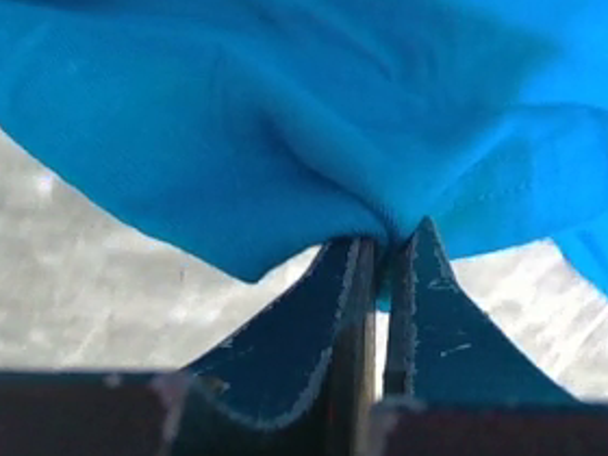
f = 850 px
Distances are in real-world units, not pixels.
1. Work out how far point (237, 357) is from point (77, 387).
5.2 cm
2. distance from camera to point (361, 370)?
8.3 cm
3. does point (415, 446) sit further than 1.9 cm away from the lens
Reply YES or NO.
YES
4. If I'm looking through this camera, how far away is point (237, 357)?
8.8 cm
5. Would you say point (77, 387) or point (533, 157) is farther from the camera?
point (533, 157)
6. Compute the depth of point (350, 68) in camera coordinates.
24.7 cm
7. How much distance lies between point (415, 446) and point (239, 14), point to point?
20.5 cm
